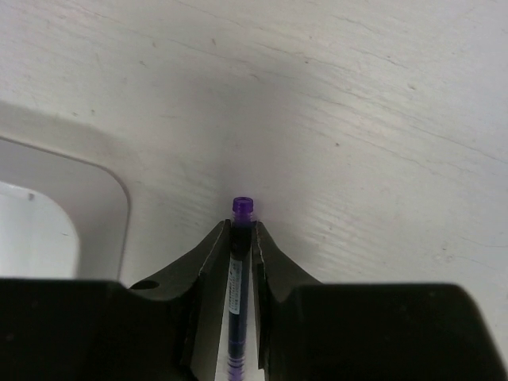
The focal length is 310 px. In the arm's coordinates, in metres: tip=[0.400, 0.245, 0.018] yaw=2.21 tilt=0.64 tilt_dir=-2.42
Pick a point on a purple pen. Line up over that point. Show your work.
Purple pen: at (242, 204)
Where the gripper would land: (241, 229)
Gap right in the picture ~ 0.002 m
Gap up in the picture ~ 0.014 m
Picture right, in the arm's axes = (cos(yaw), sin(yaw)) = (cos(2.21), sin(2.21)) = (-0.597, 0.803)
Picture up, in the arm's axes = (-sin(yaw), cos(yaw)) = (-0.803, -0.597)
Move = gap right * picture right + gap up * picture up = 0.002 * (-0.597, 0.803) + 0.014 * (-0.803, -0.597) = (-0.012, -0.007) m
Goal = tip + move = (0.400, 0.245) + (-0.012, -0.007) = (0.388, 0.238) m
Distance to move = sqrt((-0.012)**2 + (-0.007)**2) = 0.014 m
Lined up before the move (within 0.02 m)? 0.014 < 0.02, so yes
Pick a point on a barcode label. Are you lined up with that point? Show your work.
Barcode label: at (235, 265)
Where the gripper would land: (241, 229)
Gap right in the picture ~ -0.003 m
Gap up in the picture ~ -0.017 m
Picture right, in the arm's axes = (cos(yaw), sin(yaw)) = (cos(2.21), sin(2.21)) = (-0.597, 0.803)
Picture up, in the arm's axes = (-sin(yaw), cos(yaw)) = (-0.803, -0.597)
Move = gap right * picture right + gap up * picture up = -0.003 * (-0.597, 0.803) + (-0.017) * (-0.803, -0.597) = (0.015, 0.008) m
Goal = tip + move = (0.400, 0.245) + (0.015, 0.008) = (0.415, 0.253) m
Distance to move = sqrt(0.015**2 + 0.008**2) = 0.017 m
Lined up (within 0.02 m)? 0.017 < 0.02, so yes
